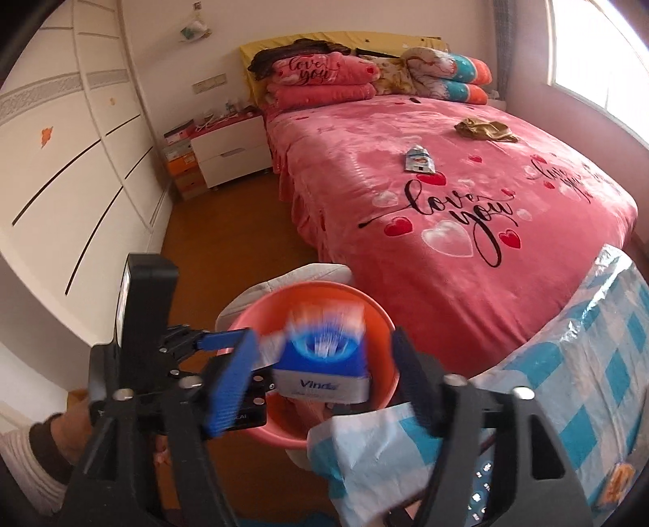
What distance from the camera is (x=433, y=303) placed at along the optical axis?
0.338 metres

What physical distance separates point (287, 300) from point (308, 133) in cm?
81.7

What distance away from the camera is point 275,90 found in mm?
1215

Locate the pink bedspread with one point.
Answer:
[446, 284]

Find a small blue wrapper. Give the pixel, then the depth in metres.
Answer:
(420, 159), 0.628 metres

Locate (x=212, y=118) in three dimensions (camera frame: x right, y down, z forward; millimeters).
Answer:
(-868, -1143, 1501)

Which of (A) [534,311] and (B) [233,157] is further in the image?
(B) [233,157]

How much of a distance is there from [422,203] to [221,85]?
184.7cm

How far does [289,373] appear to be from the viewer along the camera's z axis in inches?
6.84

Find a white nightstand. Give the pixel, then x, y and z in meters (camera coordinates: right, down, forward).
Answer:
(229, 152), at (-0.652, -0.782, 1.465)

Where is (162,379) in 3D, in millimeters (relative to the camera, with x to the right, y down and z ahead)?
(-103, 69, 121)

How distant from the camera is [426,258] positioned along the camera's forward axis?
37.4cm

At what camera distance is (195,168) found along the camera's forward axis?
1.502 metres

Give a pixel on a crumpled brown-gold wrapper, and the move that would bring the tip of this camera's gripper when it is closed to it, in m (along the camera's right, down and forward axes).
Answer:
(485, 130), offset (0.668, -0.621, 0.649)

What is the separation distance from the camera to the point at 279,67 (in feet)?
3.443

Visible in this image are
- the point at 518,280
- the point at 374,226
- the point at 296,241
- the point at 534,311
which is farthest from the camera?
the point at 296,241

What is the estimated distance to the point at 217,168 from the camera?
1.512 m

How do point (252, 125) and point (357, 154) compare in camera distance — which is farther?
point (252, 125)

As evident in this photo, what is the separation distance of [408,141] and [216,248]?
1042 mm

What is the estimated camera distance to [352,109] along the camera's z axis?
1.183 meters

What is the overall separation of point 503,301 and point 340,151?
0.642 meters
